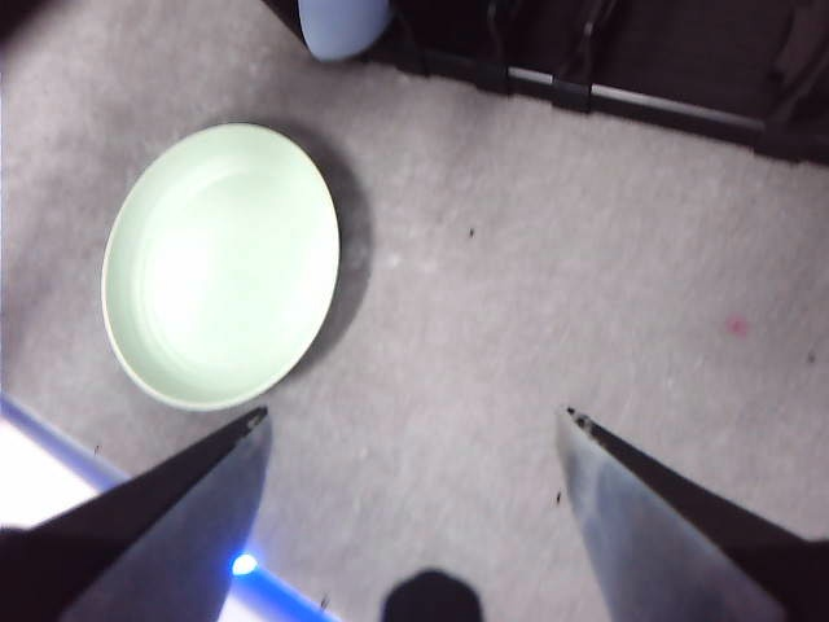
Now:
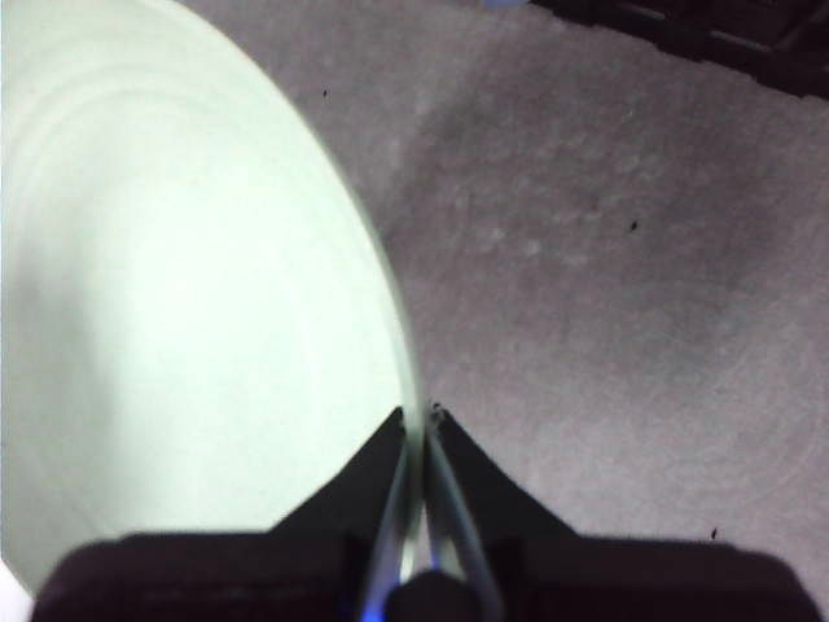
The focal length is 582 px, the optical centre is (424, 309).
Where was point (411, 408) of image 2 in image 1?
moved
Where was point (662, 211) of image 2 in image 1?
[493, 218]
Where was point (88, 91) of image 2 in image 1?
out of view
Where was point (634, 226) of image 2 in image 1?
[471, 233]
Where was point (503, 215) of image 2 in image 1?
[368, 235]
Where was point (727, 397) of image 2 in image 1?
[557, 369]
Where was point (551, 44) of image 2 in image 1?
[398, 94]
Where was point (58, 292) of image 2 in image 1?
out of view
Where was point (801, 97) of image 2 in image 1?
[590, 116]
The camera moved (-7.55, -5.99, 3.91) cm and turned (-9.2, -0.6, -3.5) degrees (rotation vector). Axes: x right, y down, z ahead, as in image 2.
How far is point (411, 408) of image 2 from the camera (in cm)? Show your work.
In image 1: it moved, so can't triangulate
Estimated depth ≈ 12.1 cm
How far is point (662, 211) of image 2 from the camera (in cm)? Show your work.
In image 1: (493, 218)
Lens distortion: small
Without the rotation = (493, 218) rotated by (9.2, 0.6, 3.5) degrees = (511, 124)
Disparity in x = 511 - 662 = -151 px
Pixels from centre = 511 - 424 = 87 px
Depth = (focal length × move right - pixels from centre × move ahead) / disparity = (582 × (-7.55) - 87 × 3.91) / (-151) = (-4394.1 - 340.17) / (-151) = -4734.27 / (-151) = 31.4 cm
